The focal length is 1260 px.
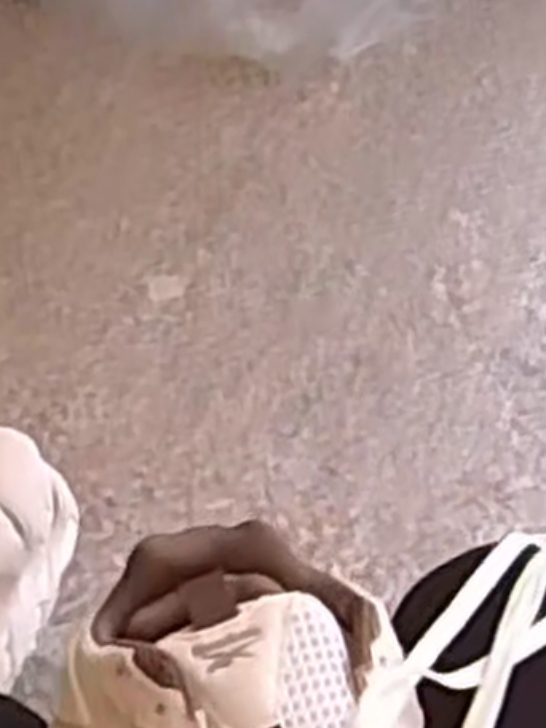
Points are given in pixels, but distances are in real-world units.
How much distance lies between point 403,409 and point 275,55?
18.26 inches

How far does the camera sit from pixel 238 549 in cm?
46.7

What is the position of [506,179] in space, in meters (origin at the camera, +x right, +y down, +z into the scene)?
(0.232, -0.183, 1.225)

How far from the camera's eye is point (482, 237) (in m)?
1.175

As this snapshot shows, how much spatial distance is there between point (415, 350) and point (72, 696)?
0.690 meters

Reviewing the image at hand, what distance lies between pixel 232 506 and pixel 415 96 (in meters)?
0.538

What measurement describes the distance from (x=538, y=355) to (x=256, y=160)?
13.88 inches

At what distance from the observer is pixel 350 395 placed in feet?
3.469

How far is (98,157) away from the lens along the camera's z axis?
4.101 feet

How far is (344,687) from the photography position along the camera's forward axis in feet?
1.367

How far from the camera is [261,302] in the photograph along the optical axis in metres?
1.126

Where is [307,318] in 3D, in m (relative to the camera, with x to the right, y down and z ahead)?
(0.031, -0.041, 1.113)

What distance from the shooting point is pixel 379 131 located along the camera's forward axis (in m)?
1.271

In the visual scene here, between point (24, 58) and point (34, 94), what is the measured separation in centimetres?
5.5

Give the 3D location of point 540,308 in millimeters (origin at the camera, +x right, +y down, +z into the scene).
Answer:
(240, -49, 1116)

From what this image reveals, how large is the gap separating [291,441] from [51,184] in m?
0.387

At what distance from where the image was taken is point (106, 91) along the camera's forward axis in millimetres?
1305

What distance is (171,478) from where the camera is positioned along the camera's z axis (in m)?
1.005
